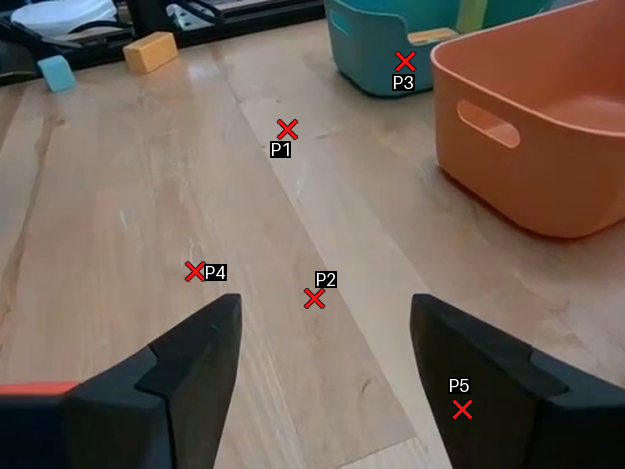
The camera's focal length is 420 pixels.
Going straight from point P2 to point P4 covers 7.7 centimetres.
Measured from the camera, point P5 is 8.1 centimetres away.
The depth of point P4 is 25.6 centimetres.
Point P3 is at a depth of 37.3 centimetres.
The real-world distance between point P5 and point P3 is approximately 34.9 centimetres.
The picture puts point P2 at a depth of 23.5 centimetres.
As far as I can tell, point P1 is 37.8 centimetres from the camera.
